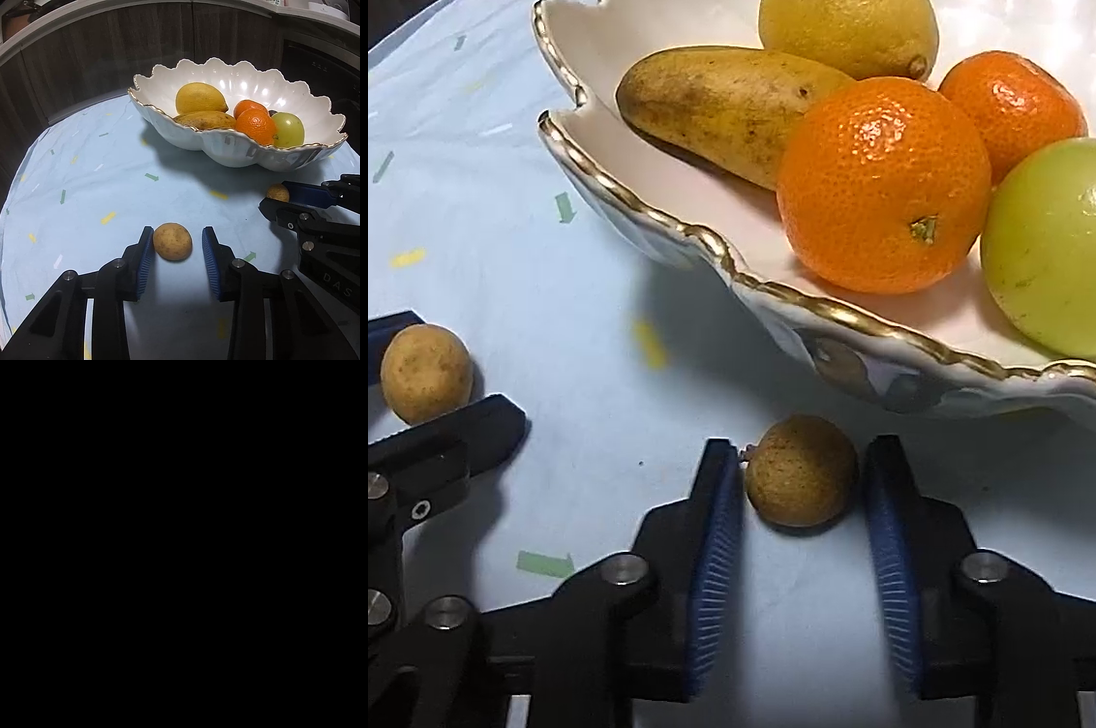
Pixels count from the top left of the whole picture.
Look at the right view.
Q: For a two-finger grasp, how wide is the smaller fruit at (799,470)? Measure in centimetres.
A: 2
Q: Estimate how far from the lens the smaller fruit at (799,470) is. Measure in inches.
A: 4
